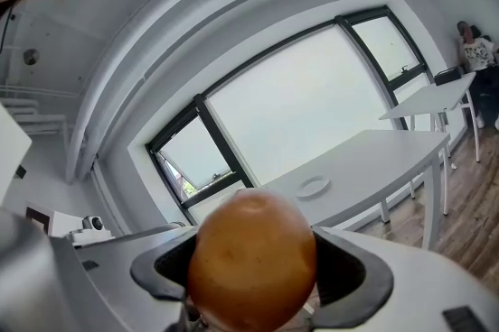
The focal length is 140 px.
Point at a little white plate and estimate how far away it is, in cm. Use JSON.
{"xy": [314, 187], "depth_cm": 53.0}
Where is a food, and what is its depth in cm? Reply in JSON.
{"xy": [254, 262], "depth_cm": 6.3}
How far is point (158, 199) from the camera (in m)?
1.26
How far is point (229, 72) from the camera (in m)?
1.16
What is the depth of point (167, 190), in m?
1.43
